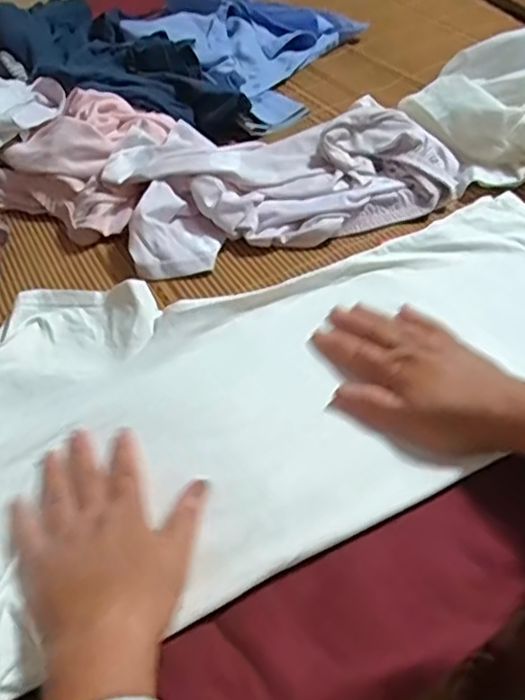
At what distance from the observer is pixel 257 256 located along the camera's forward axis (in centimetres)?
66.4

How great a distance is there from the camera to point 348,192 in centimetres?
67.9

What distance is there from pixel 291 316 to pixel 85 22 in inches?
25.79

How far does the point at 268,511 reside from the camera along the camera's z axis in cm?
47.3

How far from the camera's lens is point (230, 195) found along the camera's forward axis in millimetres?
662

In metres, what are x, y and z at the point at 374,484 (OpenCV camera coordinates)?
(0.078, 0.093, 0.485)

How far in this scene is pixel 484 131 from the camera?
710 millimetres

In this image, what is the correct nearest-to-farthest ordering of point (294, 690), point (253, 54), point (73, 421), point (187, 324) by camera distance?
1. point (294, 690)
2. point (73, 421)
3. point (187, 324)
4. point (253, 54)

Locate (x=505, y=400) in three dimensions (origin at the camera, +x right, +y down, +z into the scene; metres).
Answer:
(0.162, 0.032, 0.463)

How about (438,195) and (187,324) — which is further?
(438,195)

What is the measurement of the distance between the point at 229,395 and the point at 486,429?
19.5 cm

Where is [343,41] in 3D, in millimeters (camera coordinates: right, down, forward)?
(130, -491, 996)

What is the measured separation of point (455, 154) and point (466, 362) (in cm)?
32.1

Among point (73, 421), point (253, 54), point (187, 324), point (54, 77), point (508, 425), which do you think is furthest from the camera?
point (253, 54)

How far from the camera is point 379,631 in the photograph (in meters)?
0.428

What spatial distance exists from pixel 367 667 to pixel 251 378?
0.731ft

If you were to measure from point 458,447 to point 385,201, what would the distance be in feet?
1.021

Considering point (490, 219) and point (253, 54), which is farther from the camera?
point (253, 54)

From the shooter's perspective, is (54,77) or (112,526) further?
(54,77)

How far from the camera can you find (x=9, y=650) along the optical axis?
0.401m

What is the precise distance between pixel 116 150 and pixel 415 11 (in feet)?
2.305

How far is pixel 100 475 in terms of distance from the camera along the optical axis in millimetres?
479

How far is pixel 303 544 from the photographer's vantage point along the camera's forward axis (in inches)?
17.91
